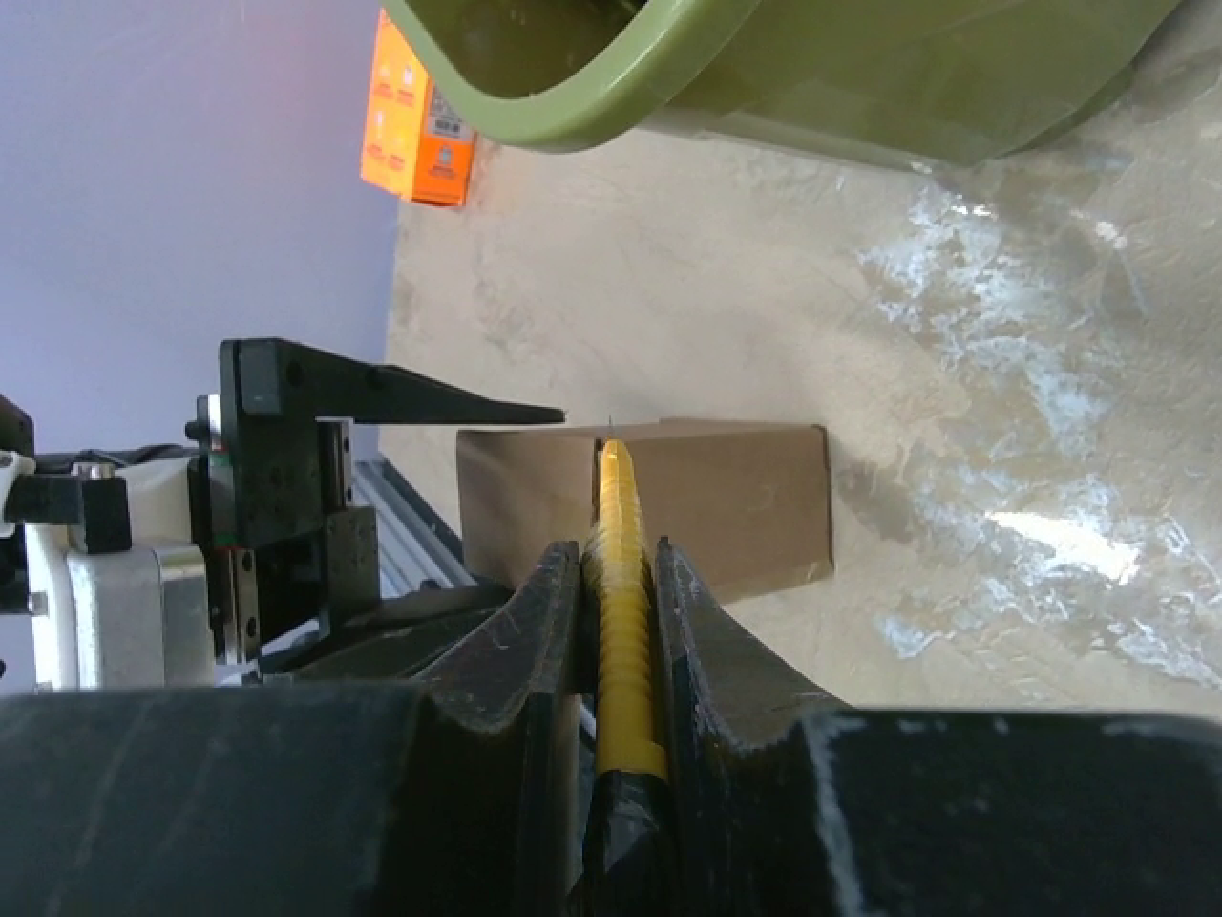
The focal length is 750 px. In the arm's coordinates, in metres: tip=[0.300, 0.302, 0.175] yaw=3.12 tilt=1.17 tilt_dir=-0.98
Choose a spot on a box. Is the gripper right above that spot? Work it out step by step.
Box: at (736, 491)
Going straight down, the gripper lands at: (1017, 519)
Gap right in the image ≈ -0.073 m
Gap up in the image ≈ 0.007 m
Image right, in the arm's axes = (cos(yaw), sin(yaw)) = (cos(3.12), sin(3.12)) = (-1.000, 0.022)
Image up, in the arm's axes = (-sin(yaw), cos(yaw)) = (-0.022, -1.000)
Move = gap right × image right + gap up × image up = -0.073 × (-1.000, 0.022) + 0.007 × (-0.022, -1.000) = (0.073, -0.009) m
Goal = tip + move = (0.300, 0.302) + (0.073, -0.009) = (0.373, 0.293) m
Length of the move = √(0.073² + (-0.009)²) = 0.074 m
Lined up (within 0.02 m)? 0.074 ≥ 0.02, so no
